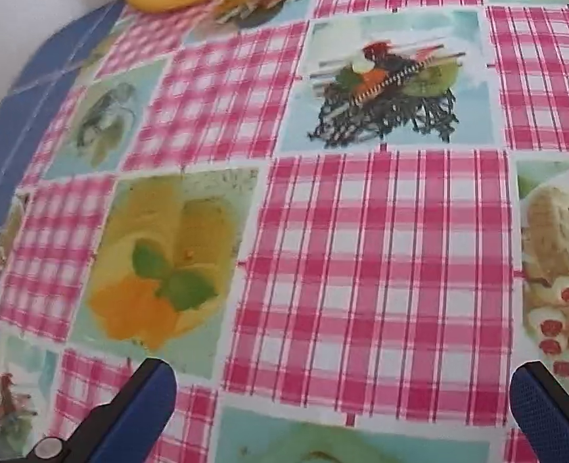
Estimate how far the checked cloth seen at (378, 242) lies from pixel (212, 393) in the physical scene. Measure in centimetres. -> 10.2 cm.
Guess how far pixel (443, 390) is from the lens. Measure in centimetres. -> 13.6 cm.
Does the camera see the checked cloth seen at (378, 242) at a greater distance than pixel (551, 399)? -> Yep.
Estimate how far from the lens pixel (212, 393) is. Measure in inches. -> 6.8 in.
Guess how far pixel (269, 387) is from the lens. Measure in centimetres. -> 16.4 cm.
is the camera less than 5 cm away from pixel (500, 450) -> Nope.
